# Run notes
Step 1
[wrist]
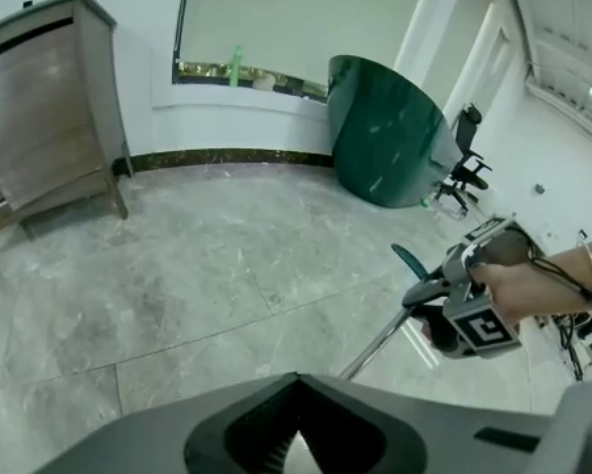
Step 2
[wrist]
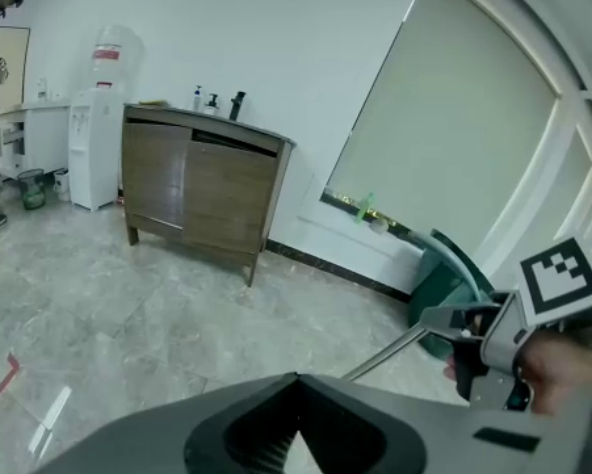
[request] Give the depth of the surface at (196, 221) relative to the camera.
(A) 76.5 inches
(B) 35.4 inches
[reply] (B)
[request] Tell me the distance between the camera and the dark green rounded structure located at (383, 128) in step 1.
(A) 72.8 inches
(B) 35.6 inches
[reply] (B)
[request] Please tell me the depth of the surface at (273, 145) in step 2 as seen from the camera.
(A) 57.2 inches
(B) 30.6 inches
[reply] (B)
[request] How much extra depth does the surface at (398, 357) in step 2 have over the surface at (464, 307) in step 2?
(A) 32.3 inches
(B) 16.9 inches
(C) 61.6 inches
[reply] (A)
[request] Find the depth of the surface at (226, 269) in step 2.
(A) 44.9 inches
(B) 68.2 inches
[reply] (A)
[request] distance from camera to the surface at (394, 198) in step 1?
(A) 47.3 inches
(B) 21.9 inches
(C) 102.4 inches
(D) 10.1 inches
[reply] (A)
